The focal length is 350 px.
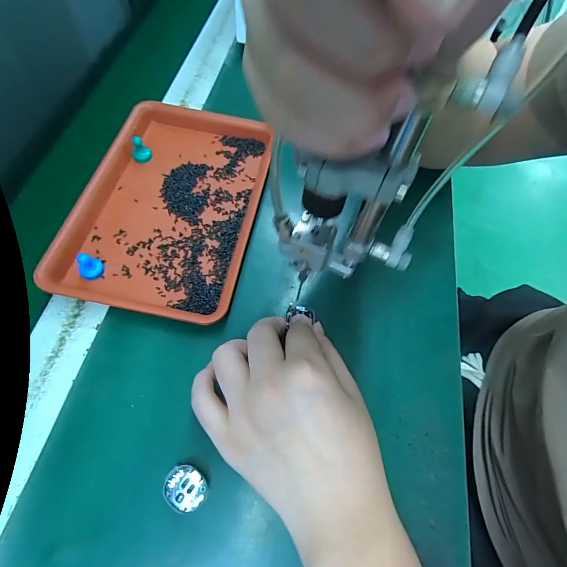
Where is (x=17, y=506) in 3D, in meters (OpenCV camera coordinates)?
(-0.172, 0.144, 0.224)

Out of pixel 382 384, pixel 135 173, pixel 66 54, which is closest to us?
pixel 382 384

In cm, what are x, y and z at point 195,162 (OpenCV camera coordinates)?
(-9.4, -13.0, 36.9)

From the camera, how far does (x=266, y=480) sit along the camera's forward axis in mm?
198

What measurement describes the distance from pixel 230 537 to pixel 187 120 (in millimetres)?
385

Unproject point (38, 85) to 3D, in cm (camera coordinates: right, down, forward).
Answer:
(-80.3, -64.8, 113.1)

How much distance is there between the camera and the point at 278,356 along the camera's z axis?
0.694 ft

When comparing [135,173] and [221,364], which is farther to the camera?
[135,173]

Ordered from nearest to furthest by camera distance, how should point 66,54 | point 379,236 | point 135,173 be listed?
1. point 379,236
2. point 135,173
3. point 66,54

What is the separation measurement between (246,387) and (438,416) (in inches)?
6.37

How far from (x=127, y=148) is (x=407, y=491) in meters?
0.39

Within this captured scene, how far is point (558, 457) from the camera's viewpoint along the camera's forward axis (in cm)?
21.9

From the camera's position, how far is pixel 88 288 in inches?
11.37

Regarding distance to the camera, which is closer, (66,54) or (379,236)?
(379,236)

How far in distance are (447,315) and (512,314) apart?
0.702 ft

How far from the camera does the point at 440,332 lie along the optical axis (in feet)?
0.97

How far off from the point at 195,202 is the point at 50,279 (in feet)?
0.46

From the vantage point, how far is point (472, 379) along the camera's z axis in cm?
35.1

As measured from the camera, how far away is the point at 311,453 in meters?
0.19

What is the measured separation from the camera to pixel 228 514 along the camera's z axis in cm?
22.9

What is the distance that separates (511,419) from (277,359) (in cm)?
22.8

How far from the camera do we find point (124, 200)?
0.34m

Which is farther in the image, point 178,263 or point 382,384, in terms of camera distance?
point 178,263
